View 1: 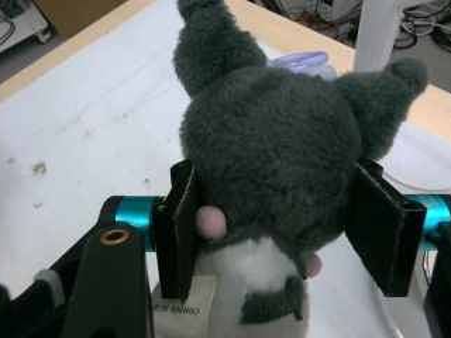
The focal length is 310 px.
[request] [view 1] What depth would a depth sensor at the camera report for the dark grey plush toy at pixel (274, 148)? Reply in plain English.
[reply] Estimated at 84 mm.
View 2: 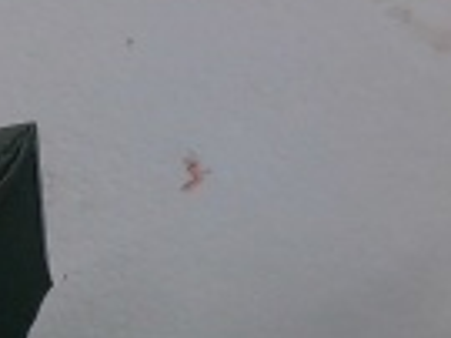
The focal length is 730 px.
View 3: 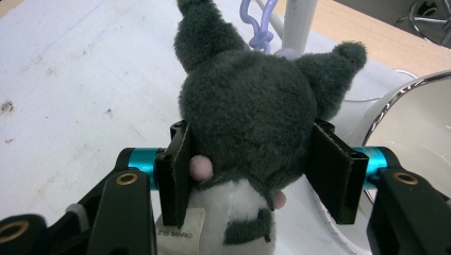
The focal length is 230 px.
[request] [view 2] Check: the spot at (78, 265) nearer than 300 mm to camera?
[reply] yes
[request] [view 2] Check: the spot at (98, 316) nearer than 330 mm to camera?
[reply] yes
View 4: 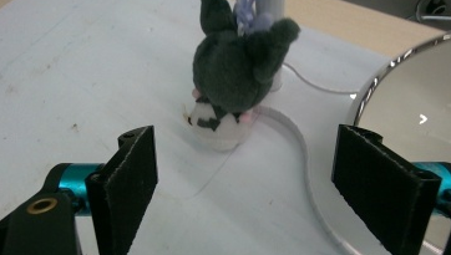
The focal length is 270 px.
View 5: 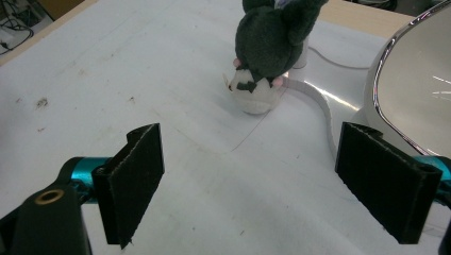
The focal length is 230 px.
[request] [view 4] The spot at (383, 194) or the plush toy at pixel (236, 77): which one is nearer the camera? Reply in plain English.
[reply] The spot at (383, 194) is in front.
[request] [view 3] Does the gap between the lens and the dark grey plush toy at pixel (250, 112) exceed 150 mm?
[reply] no
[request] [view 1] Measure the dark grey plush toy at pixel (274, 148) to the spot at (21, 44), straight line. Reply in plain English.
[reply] I get 2056 mm.
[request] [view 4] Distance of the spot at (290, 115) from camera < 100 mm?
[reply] no
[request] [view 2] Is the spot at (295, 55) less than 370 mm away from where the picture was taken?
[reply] yes
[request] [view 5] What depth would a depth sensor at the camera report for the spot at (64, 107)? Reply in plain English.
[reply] Maybe 329 mm.
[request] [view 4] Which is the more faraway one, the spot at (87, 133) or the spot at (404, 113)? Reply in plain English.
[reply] The spot at (87, 133) is the farther one.
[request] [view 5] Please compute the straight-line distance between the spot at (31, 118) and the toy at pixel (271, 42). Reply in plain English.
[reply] ~354 mm
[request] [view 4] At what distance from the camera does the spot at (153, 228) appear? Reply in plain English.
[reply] Its depth is about 228 mm.
